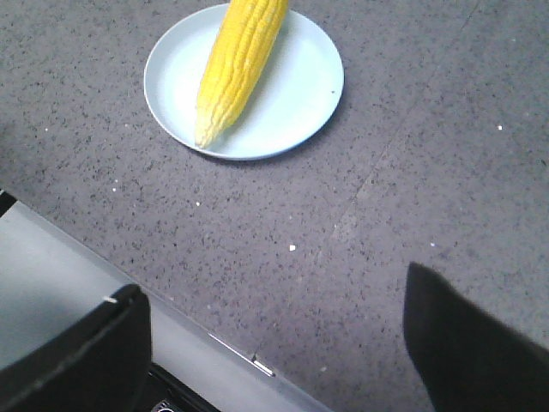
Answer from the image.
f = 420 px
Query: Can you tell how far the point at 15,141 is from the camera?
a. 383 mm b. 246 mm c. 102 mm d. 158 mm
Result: a.
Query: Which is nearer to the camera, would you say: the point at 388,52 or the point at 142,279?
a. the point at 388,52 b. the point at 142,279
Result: b.
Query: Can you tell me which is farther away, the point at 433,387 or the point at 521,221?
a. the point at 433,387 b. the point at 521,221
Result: b.
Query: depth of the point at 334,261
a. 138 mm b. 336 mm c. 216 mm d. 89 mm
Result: b.
